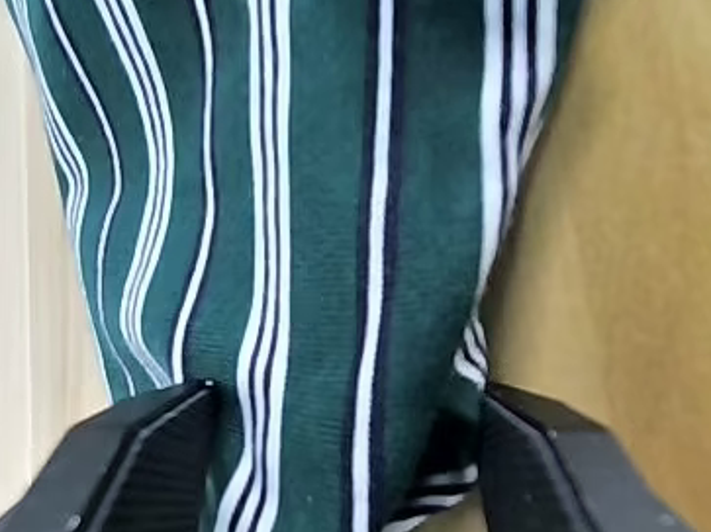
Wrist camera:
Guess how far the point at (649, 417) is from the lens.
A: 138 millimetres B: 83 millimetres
B

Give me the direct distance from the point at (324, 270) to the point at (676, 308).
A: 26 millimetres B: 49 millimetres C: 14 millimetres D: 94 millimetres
B

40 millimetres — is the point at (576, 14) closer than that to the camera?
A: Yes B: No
B

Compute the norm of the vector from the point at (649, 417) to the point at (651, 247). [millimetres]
24 millimetres

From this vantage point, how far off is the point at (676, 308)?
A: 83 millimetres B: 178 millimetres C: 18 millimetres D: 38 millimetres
A

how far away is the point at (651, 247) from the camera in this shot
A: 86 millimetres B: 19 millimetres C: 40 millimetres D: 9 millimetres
A

